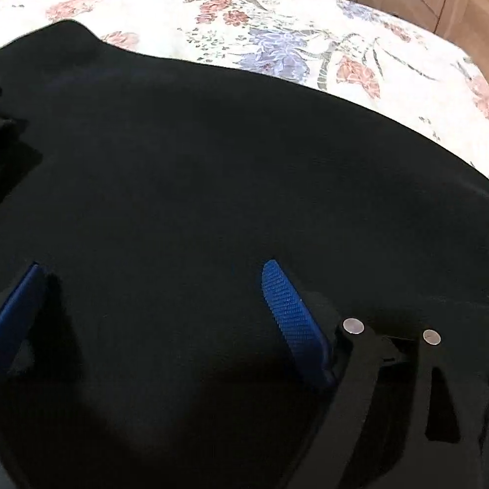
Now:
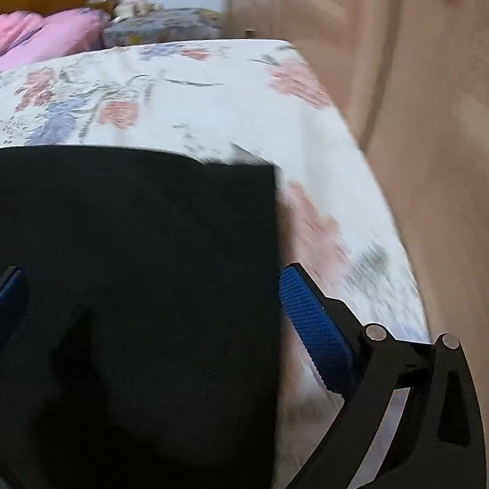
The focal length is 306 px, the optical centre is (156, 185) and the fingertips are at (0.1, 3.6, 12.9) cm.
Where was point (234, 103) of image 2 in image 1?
[457, 111]
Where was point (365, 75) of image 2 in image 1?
out of view
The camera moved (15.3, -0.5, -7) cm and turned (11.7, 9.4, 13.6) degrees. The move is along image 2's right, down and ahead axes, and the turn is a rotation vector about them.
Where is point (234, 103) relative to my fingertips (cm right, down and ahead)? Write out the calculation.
Same point in image 1: (457, 111)
Lens distortion: too large to triangulate
Depth by eye ≈ 30.8 cm
Right of the camera ≈ 8.2 cm
Down from the camera ≈ -8.7 cm
Offset = (right, down, depth) - fingertips = (8.2, -8.7, 30.8) - (0.1, 3.6, 12.9) = (8.1, -12.3, 17.9) cm
Is that point where the fingertips would close? no
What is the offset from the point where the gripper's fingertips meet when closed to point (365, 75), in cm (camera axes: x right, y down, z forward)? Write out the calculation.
Same point in image 1: out of view, so can't triangulate
Depth by eye ≈ 20.7 cm
Right of the camera ≈ 18.1 cm
Down from the camera ≈ -9.5 cm
Offset = (right, down, depth) - fingertips = (18.1, -9.5, 20.7) - (0.1, 3.6, 12.9) = (18.0, -13.1, 7.8) cm
Is that point where the fingertips would close? no
